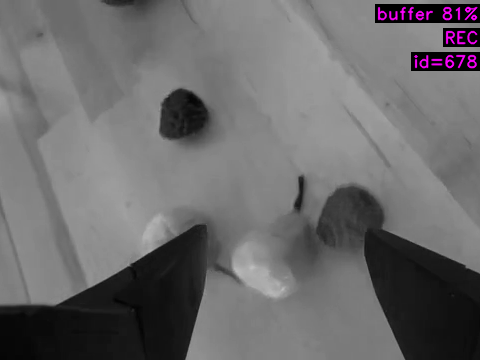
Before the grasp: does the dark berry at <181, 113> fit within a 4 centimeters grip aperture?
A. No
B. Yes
B. Yes
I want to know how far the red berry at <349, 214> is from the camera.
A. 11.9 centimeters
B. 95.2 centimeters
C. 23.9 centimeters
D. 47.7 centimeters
A. 11.9 centimeters
